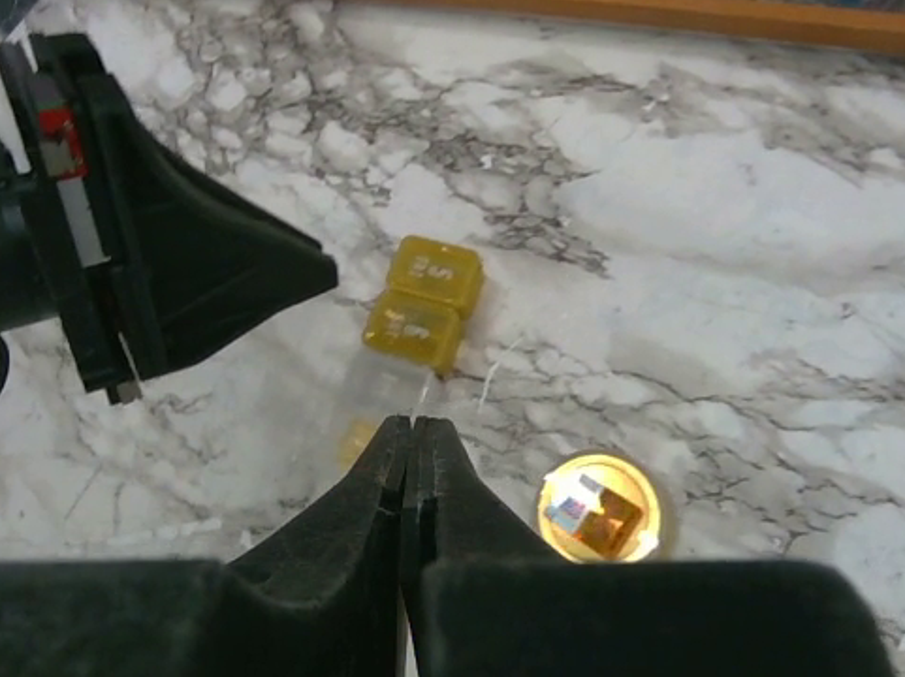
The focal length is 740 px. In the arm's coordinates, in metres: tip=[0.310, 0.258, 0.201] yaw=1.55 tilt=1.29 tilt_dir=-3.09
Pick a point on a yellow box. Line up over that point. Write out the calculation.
Yellow box: pixel (443, 273)
Going straight down, the gripper lands at: (530, 544)
Offset right in the image ≈ -0.031 m
Offset up in the image ≈ 0.117 m
Image right, in the arm's axes = (cos(yaw), sin(yaw)) = (cos(1.55), sin(1.55)) = (0.021, 1.000)
Image up, in the arm's axes = (-sin(yaw), cos(yaw)) = (-1.000, 0.021)
Move = offset right * image right + offset up * image up = -0.031 * (0.021, 1.000) + 0.117 * (-1.000, 0.021) = (-0.118, -0.029) m
Goal = tip + move = (0.310, 0.258) + (-0.118, -0.029) = (0.192, 0.229) m
Distance to move = sqrt((-0.118)^2 + (-0.029)^2) = 0.122 m
Lined up to begin with (within 0.02 m)? 0.122 >= 0.02, so no
